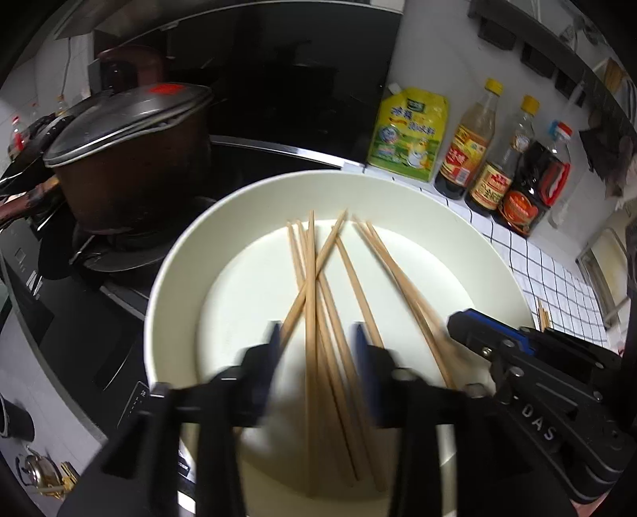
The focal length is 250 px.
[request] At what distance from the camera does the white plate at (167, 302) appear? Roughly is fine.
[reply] 13 cm
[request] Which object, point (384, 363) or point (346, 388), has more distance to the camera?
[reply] Point (346, 388)
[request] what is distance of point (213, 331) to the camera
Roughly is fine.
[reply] 17 cm
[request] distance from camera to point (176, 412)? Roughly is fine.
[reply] 7 cm
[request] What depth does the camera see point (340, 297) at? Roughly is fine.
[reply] 21 cm
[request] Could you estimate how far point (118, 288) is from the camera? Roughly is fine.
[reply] 20 cm
